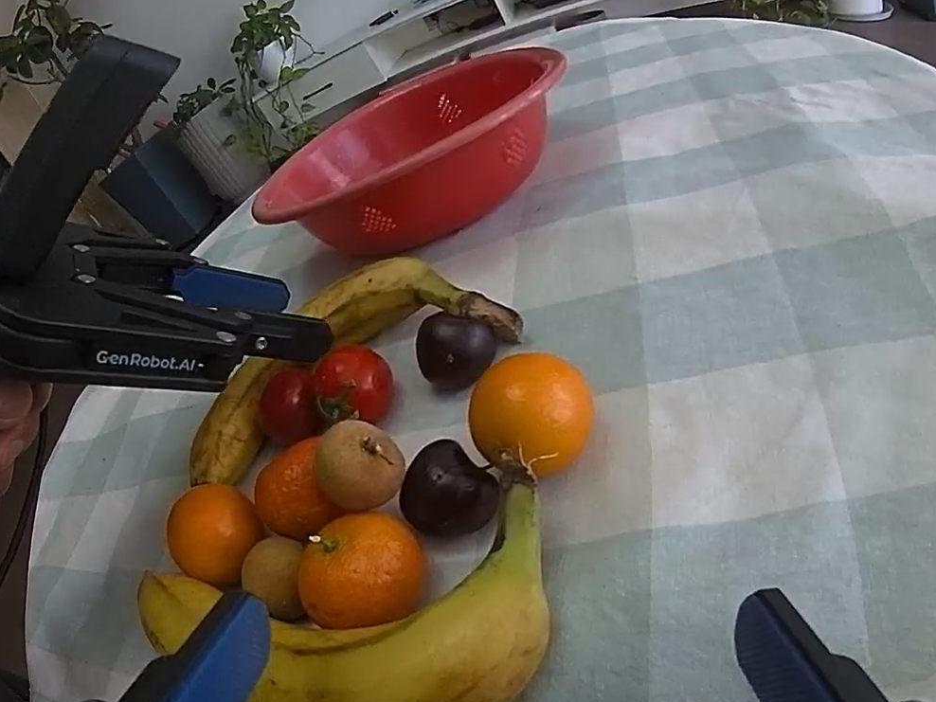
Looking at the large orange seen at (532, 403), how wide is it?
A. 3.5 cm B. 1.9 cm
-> A. 3.5 cm
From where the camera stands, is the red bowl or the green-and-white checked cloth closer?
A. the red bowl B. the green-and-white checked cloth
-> B. the green-and-white checked cloth
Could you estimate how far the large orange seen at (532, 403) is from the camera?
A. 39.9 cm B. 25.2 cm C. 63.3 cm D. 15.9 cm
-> D. 15.9 cm
